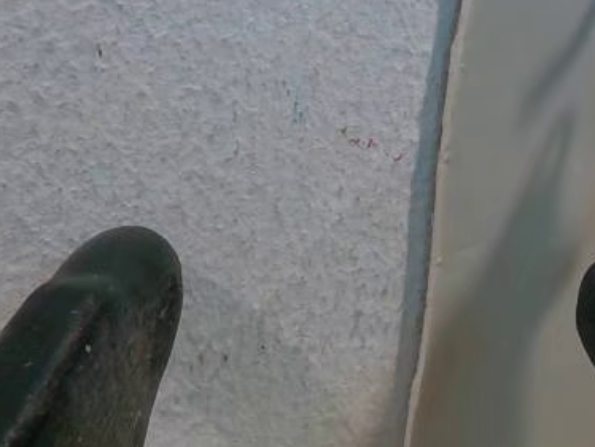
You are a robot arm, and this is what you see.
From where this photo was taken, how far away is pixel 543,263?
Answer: 178mm
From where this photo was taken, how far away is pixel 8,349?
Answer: 70mm
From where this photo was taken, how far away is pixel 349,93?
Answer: 137mm
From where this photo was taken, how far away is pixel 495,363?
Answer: 180mm
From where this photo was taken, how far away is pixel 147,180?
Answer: 123mm
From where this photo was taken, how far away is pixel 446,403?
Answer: 176mm
